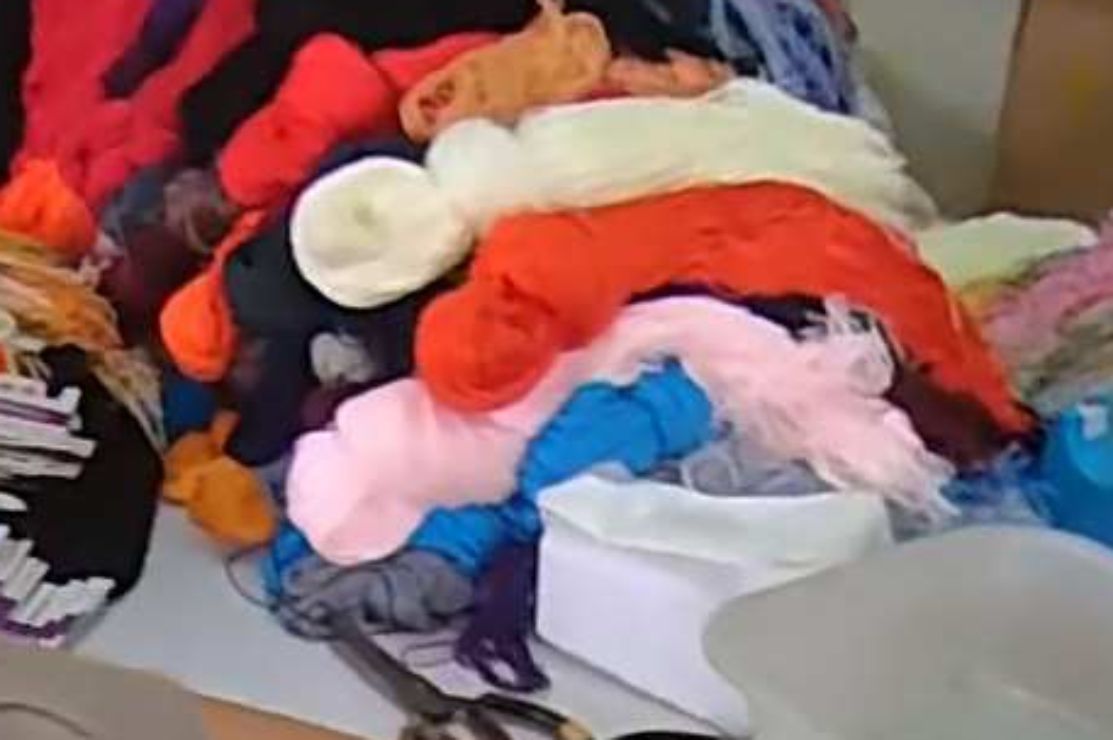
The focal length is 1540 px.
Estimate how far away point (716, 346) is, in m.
0.818
